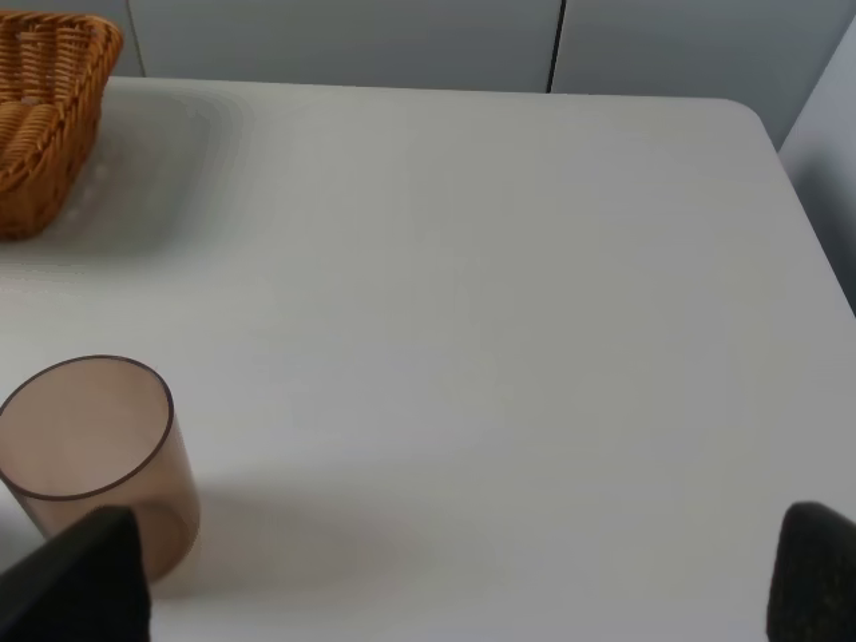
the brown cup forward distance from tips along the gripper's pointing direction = 8.9 inches
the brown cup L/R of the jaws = left
